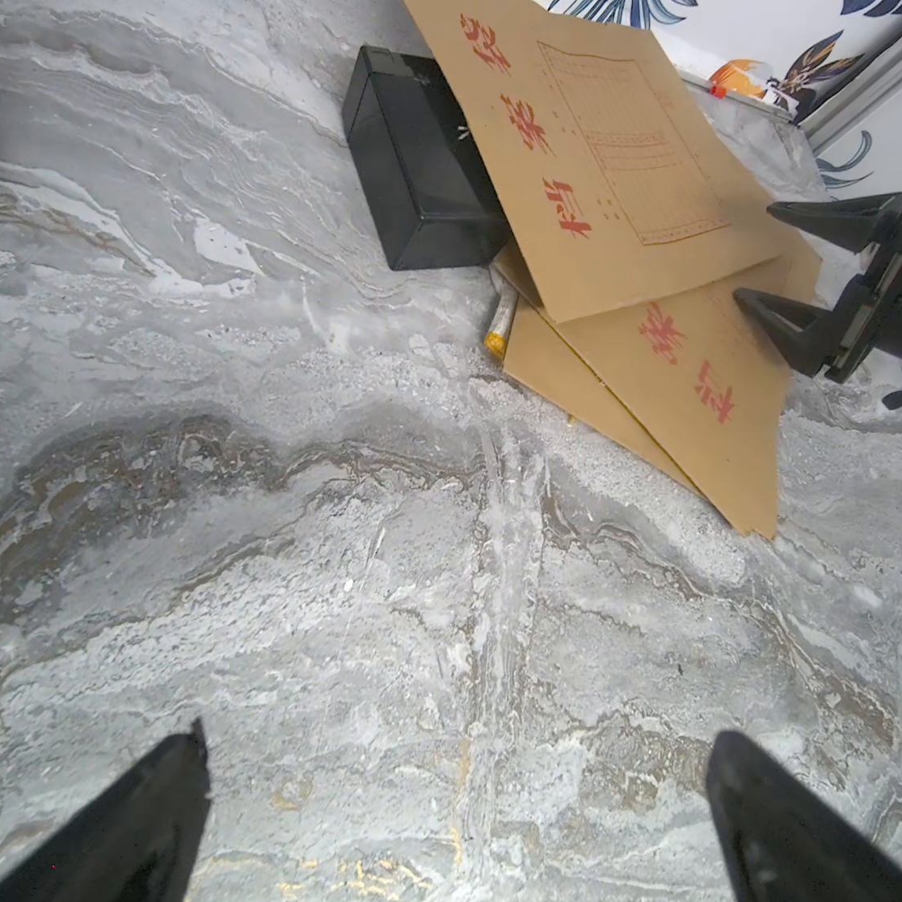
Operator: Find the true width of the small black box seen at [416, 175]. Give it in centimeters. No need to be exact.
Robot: 7 cm
